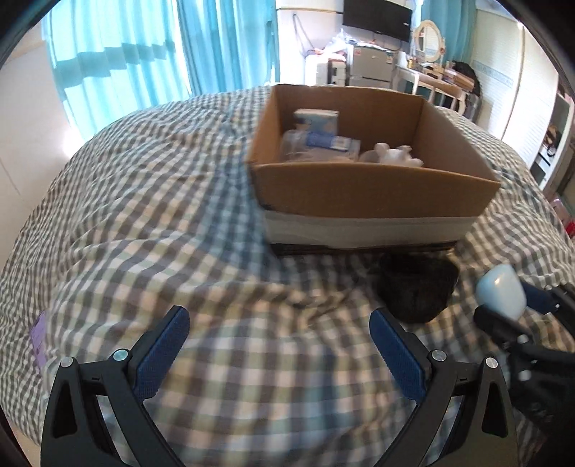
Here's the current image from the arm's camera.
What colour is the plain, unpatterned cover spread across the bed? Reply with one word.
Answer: Checked
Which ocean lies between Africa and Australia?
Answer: The Indian Ocean lies between Africa and Australia.
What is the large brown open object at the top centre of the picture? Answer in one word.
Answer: Box
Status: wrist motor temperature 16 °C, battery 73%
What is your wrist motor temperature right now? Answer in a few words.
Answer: 16 °C
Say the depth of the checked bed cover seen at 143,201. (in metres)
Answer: about 0.181 meters
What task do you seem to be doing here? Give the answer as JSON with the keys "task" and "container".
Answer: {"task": "putting items into or taking them out of a box on a bed", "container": "open cardboard box"}
